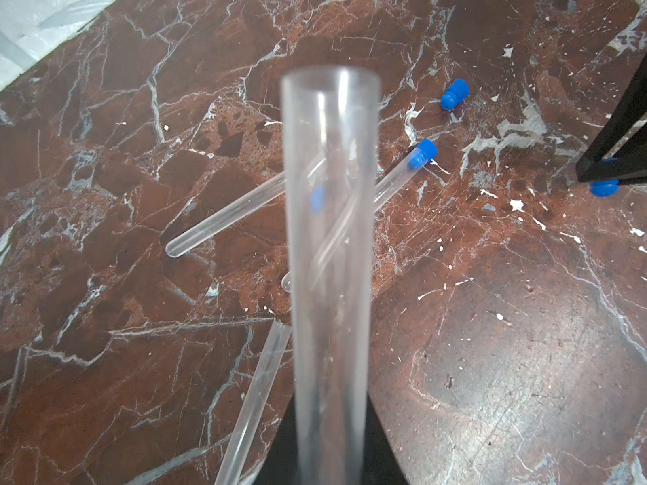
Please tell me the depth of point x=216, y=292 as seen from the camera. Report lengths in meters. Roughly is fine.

Point x=216, y=292 sits about 0.23 m away.

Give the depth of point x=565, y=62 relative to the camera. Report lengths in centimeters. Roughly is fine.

Approximately 23 cm.

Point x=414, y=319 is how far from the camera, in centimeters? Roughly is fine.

It's roughly 20 cm from the lens.

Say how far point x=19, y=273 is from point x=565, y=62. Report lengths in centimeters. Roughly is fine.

Roughly 52 cm in a straight line.

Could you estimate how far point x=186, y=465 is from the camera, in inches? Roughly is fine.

Its depth is about 8 in.

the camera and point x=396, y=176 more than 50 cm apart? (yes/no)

no

